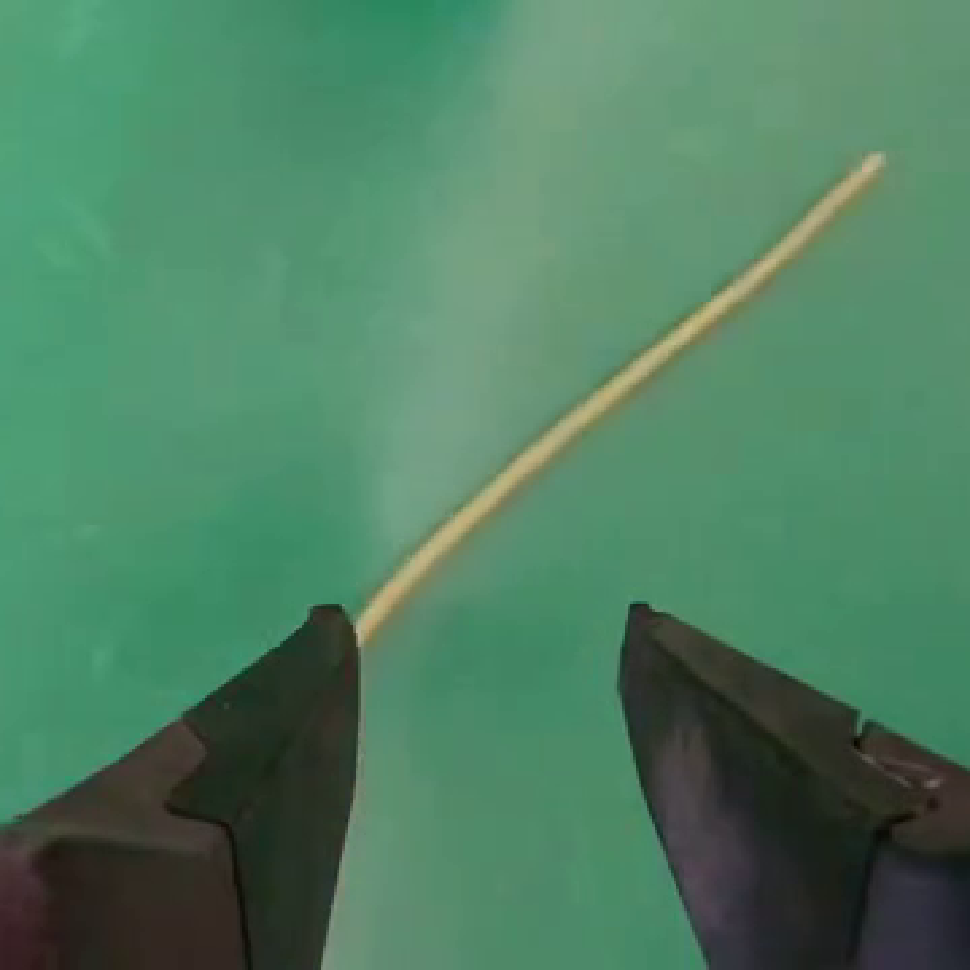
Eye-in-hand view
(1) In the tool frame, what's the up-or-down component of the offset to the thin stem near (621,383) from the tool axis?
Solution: up: 0.6 inches
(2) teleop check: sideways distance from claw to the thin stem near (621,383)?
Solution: right: 1.3 inches
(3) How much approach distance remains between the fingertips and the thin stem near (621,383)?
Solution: 3.4 inches
